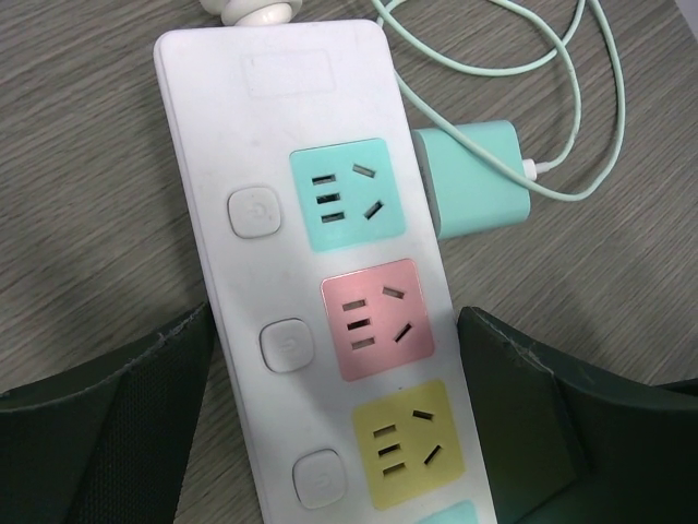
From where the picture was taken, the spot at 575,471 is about 7.7 cm away.
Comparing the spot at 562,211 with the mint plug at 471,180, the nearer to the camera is the mint plug at 471,180.
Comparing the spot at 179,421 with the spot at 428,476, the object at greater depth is the spot at 428,476.
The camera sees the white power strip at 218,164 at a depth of 12.7 cm.
